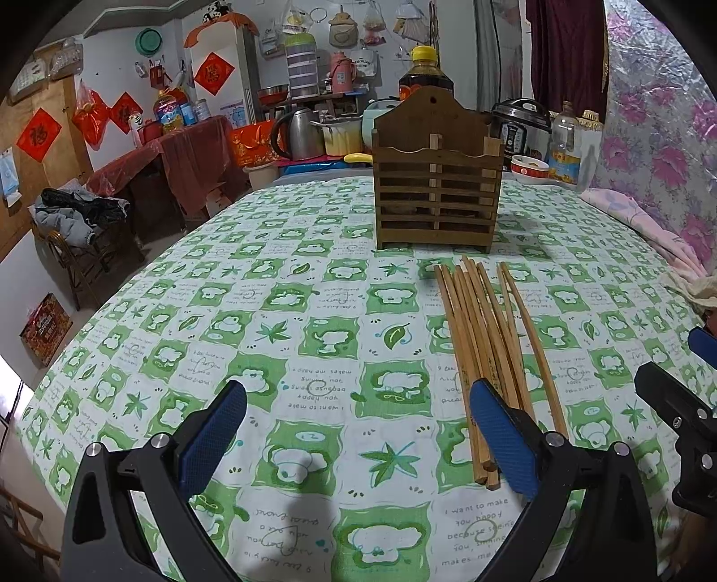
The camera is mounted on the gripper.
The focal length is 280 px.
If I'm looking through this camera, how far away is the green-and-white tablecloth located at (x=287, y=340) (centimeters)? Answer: 20.5 centimeters
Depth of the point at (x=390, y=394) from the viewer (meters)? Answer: 0.165 meters
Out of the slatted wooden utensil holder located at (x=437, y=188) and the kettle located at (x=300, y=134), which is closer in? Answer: the slatted wooden utensil holder
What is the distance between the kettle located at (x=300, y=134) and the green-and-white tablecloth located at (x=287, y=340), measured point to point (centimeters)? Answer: 101.0 centimeters
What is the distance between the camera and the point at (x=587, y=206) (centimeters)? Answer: 48.4 centimeters
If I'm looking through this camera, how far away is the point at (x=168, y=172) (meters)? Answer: 1.174 meters
